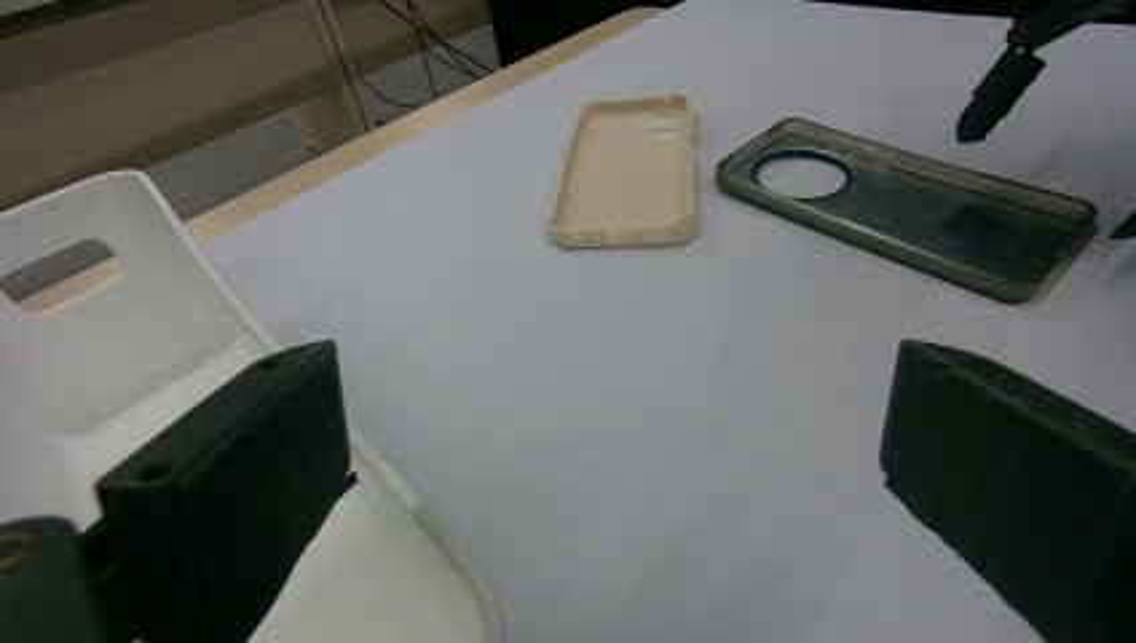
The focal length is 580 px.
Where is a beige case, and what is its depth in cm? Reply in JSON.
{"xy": [625, 194], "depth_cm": 35.8}
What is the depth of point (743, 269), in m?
0.295
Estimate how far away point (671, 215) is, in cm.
33.6
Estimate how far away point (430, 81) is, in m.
2.149
